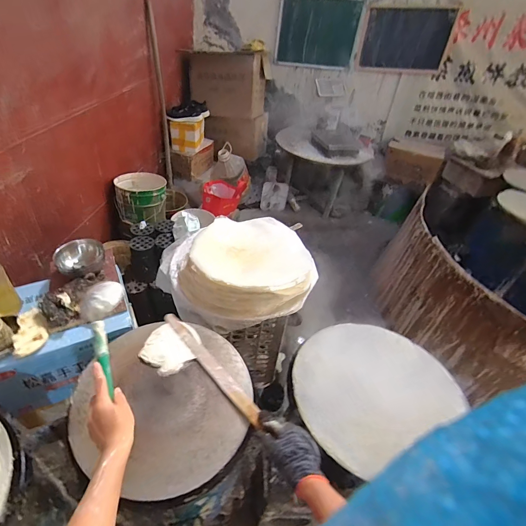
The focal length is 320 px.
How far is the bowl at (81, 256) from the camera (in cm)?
99.2
